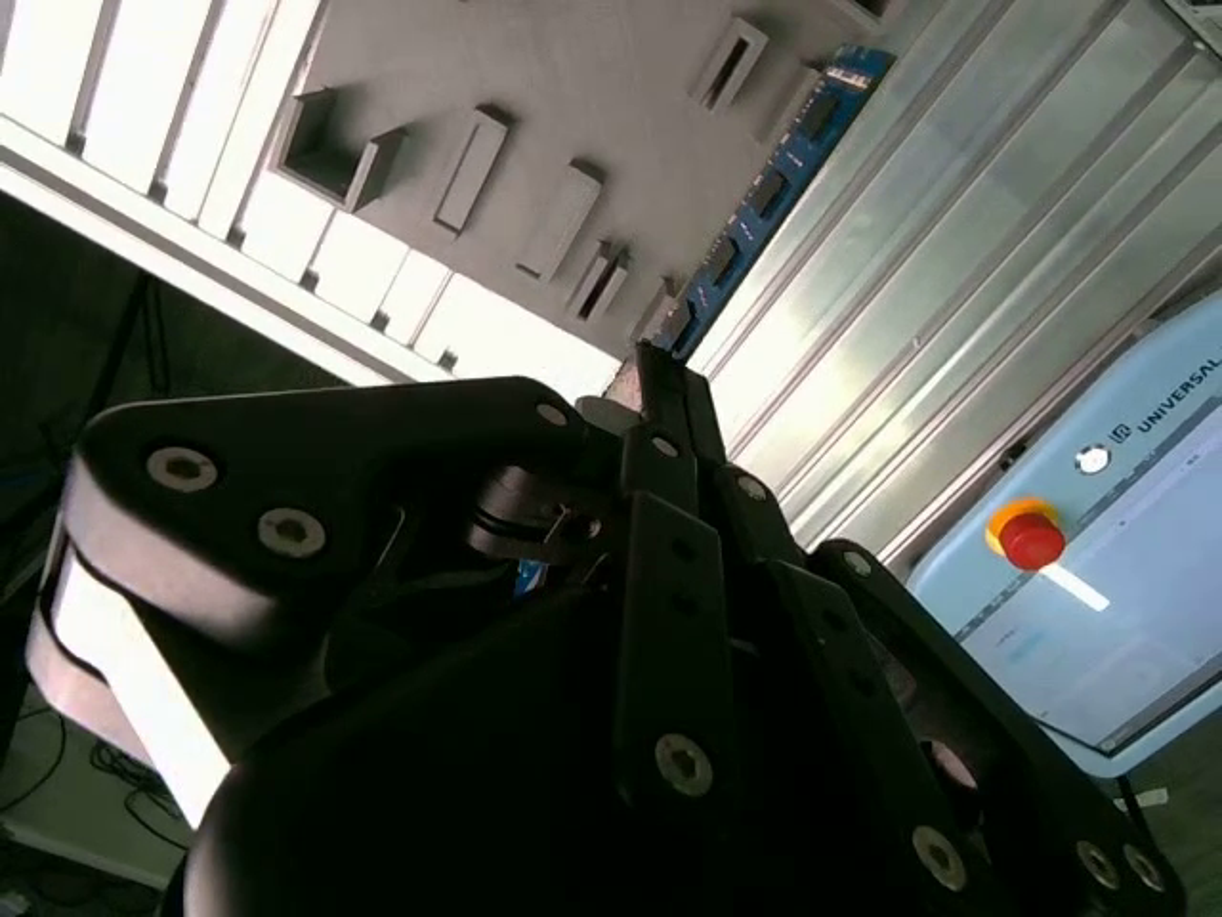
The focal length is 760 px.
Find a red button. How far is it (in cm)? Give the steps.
Location: (1033, 543)
Edge pixels: (1005, 554), (1056, 528)
Apparent size = √((1056 - 1005)² + (554 - 528)²) = 57 px
Actual size ≈ 2.7 cm
Distance from the camera = focal length × actual size / apparent size = 760 × 2.7 / 57 = 36.0 cm
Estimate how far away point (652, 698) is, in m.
0.071
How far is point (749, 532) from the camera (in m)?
0.116
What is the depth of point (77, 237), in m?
1.205
